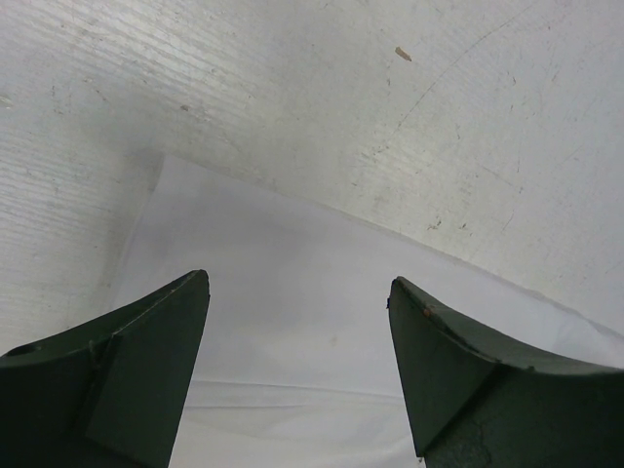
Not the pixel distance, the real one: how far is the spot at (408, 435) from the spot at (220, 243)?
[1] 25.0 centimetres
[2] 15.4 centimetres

[1] 25.0 centimetres

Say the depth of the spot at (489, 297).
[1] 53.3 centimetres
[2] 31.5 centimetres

[2] 31.5 centimetres

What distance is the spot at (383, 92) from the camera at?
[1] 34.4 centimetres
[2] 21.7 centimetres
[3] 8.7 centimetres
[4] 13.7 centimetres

[2] 21.7 centimetres

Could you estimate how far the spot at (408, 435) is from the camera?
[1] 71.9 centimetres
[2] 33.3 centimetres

[2] 33.3 centimetres

